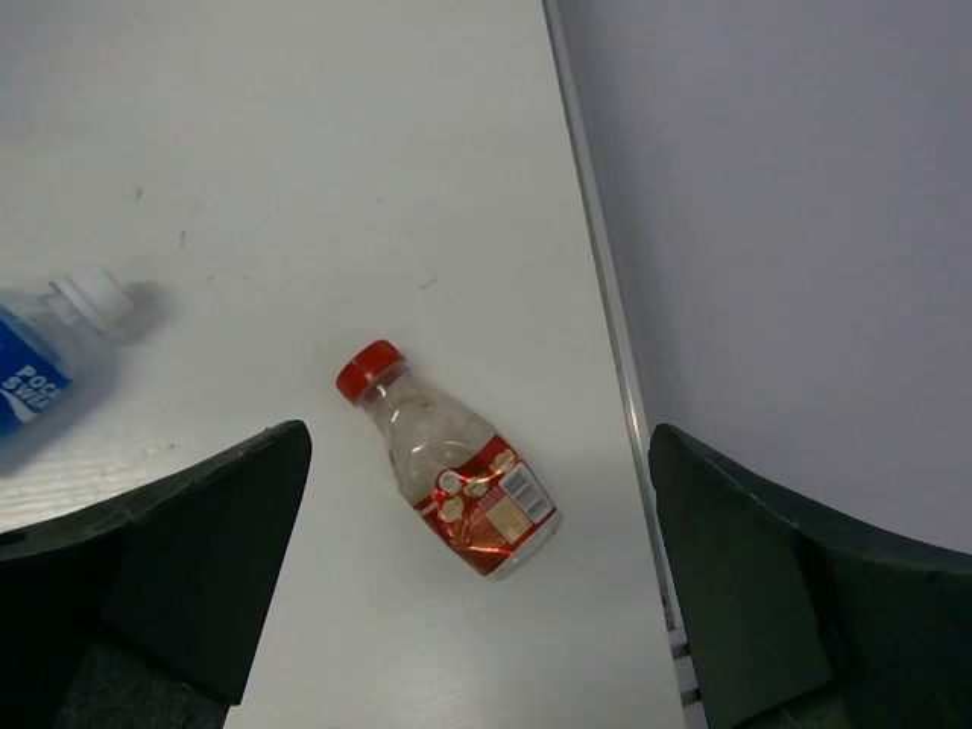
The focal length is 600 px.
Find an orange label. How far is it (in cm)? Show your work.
Position in the image: (488, 504)
Edge pixels: (446, 541), (526, 465)
Size in pixels = √((526 - 446)² + (541 - 465)²) = 110 px
True size ≈ 6.0 cm
Distance = focal length · true size / size in pixels = 600 · 6.0 / 110 = 32.7 cm
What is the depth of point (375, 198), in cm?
38.8
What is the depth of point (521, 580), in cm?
36.3
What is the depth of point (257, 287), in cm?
35.5
